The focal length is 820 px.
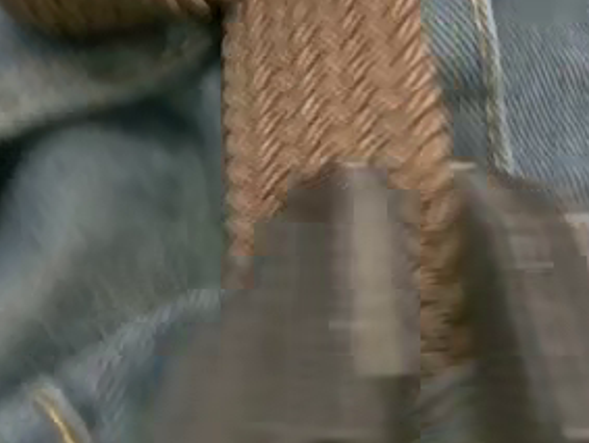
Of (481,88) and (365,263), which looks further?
(481,88)

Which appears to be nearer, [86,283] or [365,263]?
[365,263]

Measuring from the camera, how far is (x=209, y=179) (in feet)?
0.37

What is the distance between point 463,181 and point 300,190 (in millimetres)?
17

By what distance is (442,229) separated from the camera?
3.55 inches

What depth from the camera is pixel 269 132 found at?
10.5 cm

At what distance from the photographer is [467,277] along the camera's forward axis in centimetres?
7.9

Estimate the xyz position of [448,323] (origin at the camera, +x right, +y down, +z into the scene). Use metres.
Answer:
(0.016, 0.011, 0.085)

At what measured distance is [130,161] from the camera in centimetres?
11.1

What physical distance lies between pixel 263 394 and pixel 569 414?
22 millimetres

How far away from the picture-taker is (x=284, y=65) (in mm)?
108

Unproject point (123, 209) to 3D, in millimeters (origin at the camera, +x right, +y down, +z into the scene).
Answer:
(-22, -2, 107)

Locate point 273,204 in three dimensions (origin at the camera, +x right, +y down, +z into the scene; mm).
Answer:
(-2, -2, 100)

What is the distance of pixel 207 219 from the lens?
0.11 metres

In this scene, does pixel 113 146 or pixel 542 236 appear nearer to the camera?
pixel 542 236

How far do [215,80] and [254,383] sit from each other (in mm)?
63

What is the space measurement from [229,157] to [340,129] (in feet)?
0.05

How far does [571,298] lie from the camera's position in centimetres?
6.7

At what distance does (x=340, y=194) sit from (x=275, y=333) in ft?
0.07

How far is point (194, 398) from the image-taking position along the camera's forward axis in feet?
0.20

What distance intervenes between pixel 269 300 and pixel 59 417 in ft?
0.11
